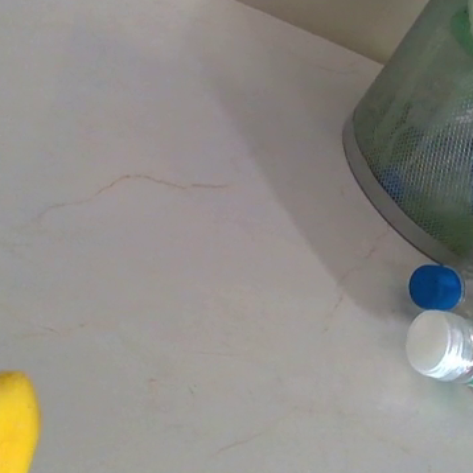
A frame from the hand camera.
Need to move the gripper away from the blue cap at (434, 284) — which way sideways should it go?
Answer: left
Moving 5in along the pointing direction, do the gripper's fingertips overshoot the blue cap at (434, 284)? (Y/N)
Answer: N
